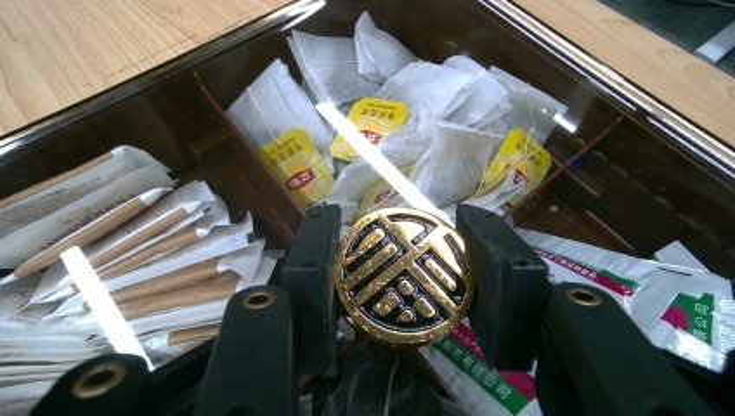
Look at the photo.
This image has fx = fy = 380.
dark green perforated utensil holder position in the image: Not in the image
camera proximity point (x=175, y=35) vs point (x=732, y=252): point (x=732, y=252)
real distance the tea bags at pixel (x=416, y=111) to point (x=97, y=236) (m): 0.129
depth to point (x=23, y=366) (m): 0.105
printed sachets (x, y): (x=640, y=286)
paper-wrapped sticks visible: Y
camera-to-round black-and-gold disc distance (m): 0.082
